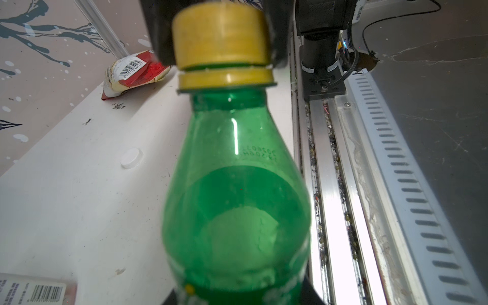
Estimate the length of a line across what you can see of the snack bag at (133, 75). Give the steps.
Physical size: about 7.7 cm
Opposite edges: (126, 56), (137, 86)
Apparent size = sqrt((137 - 126)^2 + (86 - 56)^2) = 32 px
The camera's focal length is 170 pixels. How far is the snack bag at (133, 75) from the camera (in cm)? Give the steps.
Depth = focal length * physical size / apparent size = 170 * 7.7 / 32 = 40.9 cm
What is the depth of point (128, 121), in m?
0.44
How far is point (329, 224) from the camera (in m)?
0.20
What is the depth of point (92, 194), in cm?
31.2
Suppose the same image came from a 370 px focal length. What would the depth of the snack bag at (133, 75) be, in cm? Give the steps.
Depth = focal length * physical size / apparent size = 370 * 7.7 / 32 = 89.0 cm
